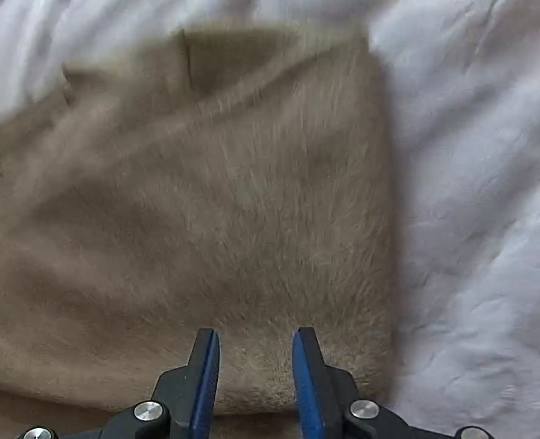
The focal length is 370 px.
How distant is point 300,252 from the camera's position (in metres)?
0.14

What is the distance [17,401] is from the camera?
17.0 cm

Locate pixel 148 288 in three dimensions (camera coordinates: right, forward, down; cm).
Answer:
(-5.6, 16.1, 3.1)

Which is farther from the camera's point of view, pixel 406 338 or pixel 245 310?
pixel 245 310

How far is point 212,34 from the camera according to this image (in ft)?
0.60

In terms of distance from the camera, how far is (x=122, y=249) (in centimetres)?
17.3

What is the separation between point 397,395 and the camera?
114 millimetres

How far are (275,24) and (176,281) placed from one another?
0.14 metres

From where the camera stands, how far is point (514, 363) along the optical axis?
102 millimetres

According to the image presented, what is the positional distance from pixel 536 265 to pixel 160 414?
131 millimetres

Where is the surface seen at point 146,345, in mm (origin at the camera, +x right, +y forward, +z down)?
(-55, 153, 56)

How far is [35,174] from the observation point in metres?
0.22

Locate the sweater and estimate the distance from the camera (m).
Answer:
[154, 209], 0.173 m

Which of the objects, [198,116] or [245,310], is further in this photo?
[198,116]

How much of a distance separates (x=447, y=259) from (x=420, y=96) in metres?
0.07

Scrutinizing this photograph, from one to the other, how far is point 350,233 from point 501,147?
0.07m

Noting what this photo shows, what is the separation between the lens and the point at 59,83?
0.24 m

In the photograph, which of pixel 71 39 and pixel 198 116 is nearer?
pixel 198 116
